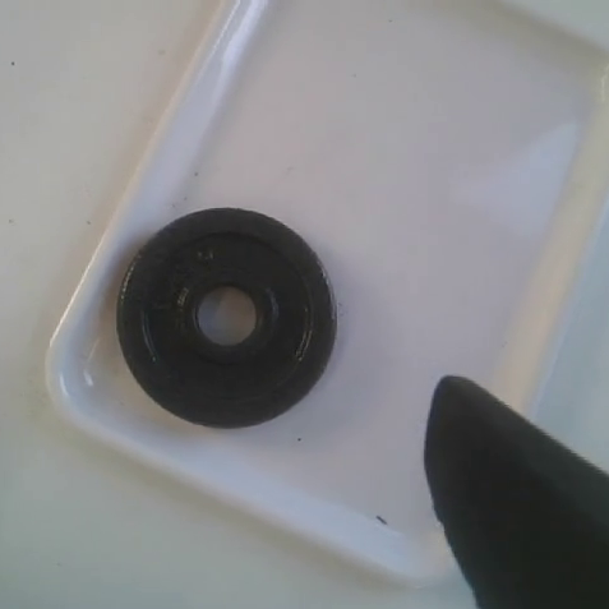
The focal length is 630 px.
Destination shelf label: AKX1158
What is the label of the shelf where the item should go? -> AKX1158
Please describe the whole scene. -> A round black disc with a hole in its centre, resembling a small weight plate, lies in a shallow white tray with rounded corners. The tray rests on a pale surface, with a few dark specks around. A dark gripper finger reaches in from the lower right.
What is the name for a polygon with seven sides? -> A heptagon
Checking: how far is the white tray at <428, 217> from my camera right now (inches)? Return JSON. -> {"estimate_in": 11.2}
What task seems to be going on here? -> Picking up or placing a black disc in a tray
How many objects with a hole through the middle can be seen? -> One
To grasp the black plate at <226, 318>, what opening width is needed (inches)? Return JSON. -> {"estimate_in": 3.5}
